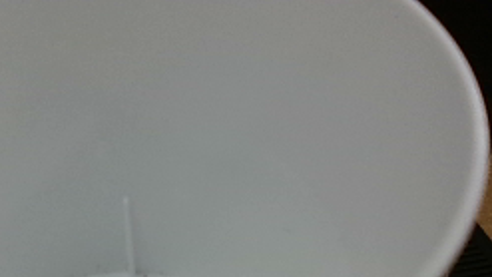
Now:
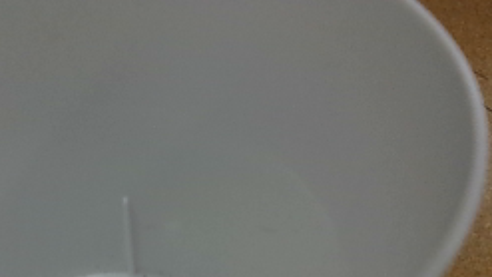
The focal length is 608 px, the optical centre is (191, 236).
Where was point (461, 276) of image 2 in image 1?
out of view
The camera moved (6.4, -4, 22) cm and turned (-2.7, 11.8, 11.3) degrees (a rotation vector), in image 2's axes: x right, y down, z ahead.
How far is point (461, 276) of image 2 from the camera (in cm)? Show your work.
Same point in image 1: out of view, so can't triangulate
Estimated depth ≈ 28.1 cm
